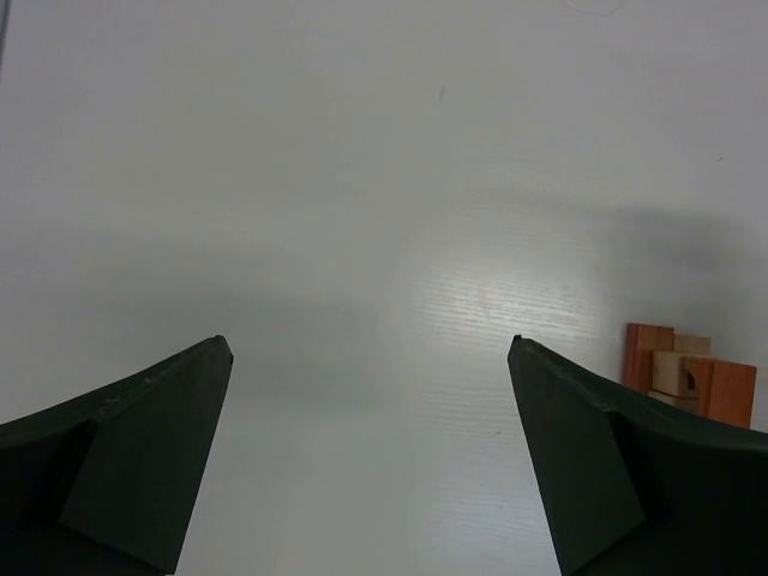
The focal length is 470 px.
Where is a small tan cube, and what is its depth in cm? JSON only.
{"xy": [673, 381], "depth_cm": 33.2}
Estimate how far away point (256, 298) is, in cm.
36.0
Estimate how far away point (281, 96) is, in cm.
36.4
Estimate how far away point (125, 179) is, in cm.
35.7
